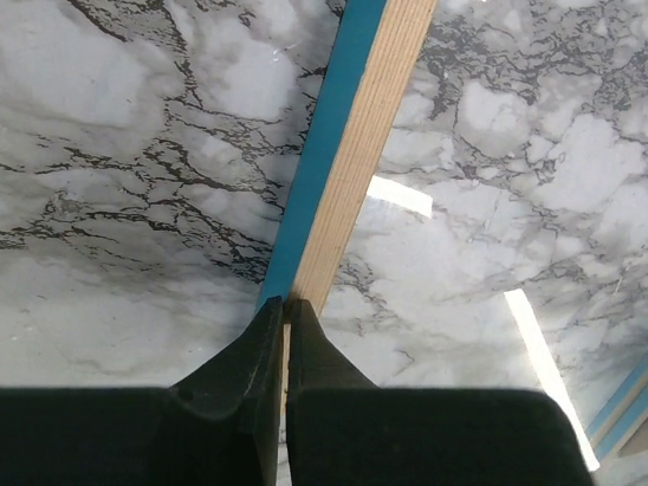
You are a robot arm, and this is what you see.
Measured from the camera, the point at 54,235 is 12.6 cm away.
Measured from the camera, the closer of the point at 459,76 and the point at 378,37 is the point at 378,37.
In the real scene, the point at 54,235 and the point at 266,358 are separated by 7.5 cm, point to point.
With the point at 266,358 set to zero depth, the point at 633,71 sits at 9.1 cm.
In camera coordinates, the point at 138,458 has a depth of 3.4 cm.
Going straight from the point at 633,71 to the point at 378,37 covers 12.6 cm.
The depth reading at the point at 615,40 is 17.4 cm.
